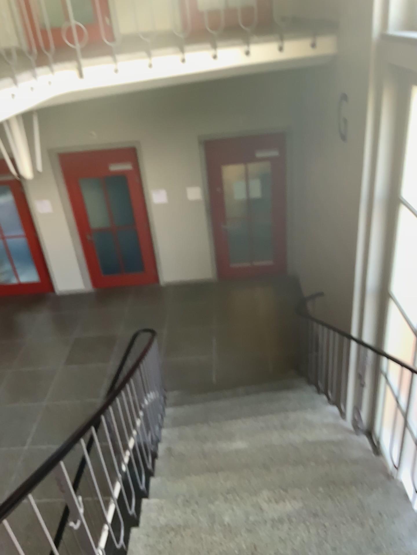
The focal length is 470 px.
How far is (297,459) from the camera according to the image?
3.35m

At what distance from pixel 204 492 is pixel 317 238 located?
2.90m

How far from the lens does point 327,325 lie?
491cm

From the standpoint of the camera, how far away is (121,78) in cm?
385

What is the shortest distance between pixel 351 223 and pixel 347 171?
456 mm

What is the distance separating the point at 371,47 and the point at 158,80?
174 cm

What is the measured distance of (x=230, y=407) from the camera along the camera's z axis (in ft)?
15.1

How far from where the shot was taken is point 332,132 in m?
4.23

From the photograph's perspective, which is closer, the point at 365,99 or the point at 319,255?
the point at 365,99

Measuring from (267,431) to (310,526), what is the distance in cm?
146

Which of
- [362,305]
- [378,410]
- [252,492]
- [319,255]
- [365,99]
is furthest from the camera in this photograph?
[319,255]

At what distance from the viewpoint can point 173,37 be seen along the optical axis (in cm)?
395

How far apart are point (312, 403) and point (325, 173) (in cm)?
224

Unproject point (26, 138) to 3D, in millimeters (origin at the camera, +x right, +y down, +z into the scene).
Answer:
(-1868, -1401, 4773)

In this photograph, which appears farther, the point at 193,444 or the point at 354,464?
the point at 193,444

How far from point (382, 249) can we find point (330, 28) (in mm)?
1977

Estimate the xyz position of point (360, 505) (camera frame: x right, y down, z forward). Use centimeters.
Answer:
(87, 132, 269)

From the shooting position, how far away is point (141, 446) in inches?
137

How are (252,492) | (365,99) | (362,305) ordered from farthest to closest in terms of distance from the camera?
(362,305), (365,99), (252,492)

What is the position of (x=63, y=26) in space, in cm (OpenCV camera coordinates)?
(-107, -182, 341)

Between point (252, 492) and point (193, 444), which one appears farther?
point (193, 444)

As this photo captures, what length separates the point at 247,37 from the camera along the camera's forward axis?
404 cm

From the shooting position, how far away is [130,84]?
3.95 metres
